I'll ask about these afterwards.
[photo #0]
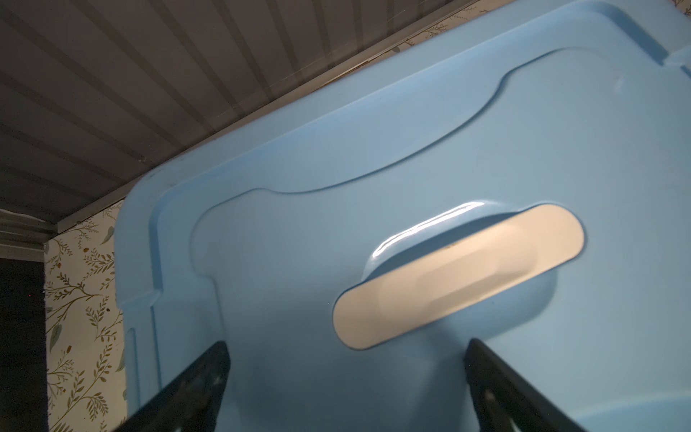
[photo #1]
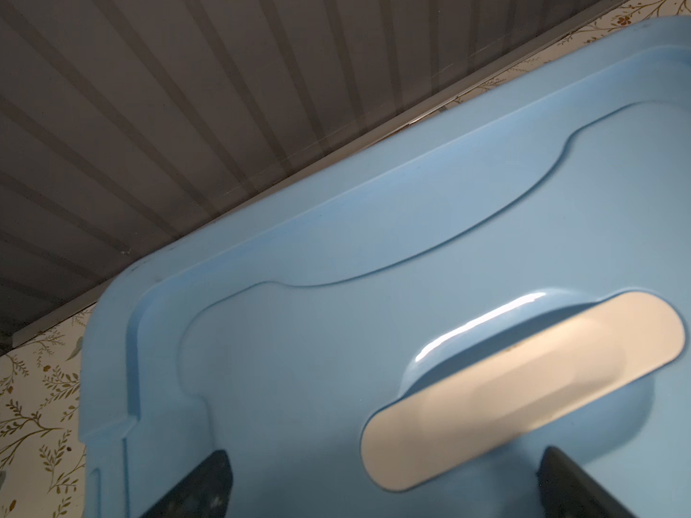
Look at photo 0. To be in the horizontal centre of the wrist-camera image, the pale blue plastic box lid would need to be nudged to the left.
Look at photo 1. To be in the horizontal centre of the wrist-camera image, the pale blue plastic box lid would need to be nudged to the left.
